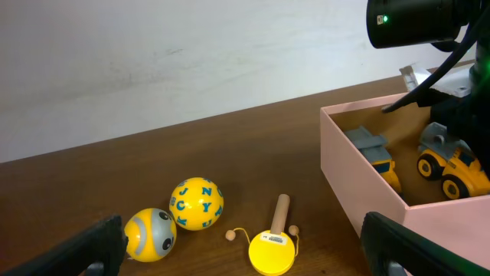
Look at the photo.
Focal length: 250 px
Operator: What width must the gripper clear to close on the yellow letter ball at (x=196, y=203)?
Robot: 6.1 cm
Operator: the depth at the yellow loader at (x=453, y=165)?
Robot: 26.1 cm
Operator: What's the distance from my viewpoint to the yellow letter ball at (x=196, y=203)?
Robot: 28.0 cm
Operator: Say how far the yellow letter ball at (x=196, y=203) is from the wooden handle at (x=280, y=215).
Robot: 10.1 cm
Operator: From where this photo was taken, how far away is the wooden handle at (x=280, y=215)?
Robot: 29.9 cm
